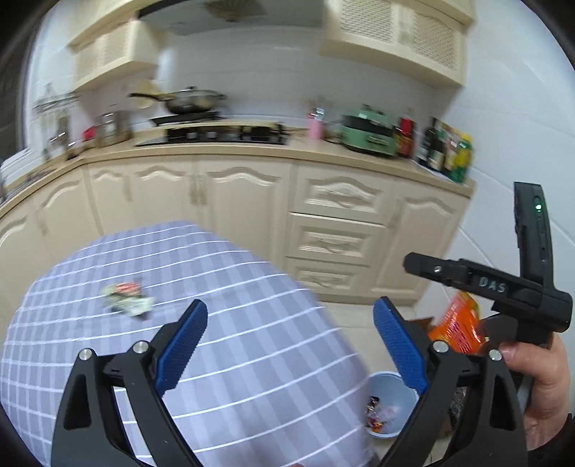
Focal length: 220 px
<question>What distance separates the spot at [403, 407] from the spot at [432, 124], in cm? Format: JSON</question>
<answer>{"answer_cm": 125.0}</answer>
<question>Is the spot at [403, 407] nearer the camera than the spot at [106, 305], or is it the reverse? Format: JSON</question>
<answer>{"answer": "spot at [106, 305]"}</answer>
<question>Depth comparison between the spot at [431, 267] and the spot at [432, 124]: which is farther? Format: JSON</question>
<answer>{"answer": "spot at [432, 124]"}</answer>
<question>dist the spot at [279, 130] to the spot at [431, 267], in cm? Format: JSON</question>
<answer>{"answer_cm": 101.8}</answer>
<question>Next, the distance between the spot at [106, 305] and the spot at [232, 197]. Measure in cm. Format: JSON</question>
<answer>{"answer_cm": 70.9}</answer>
<question>Which of these two is further from the camera: the spot at [279, 130], the spot at [284, 350]? Format: JSON</question>
<answer>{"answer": "spot at [279, 130]"}</answer>
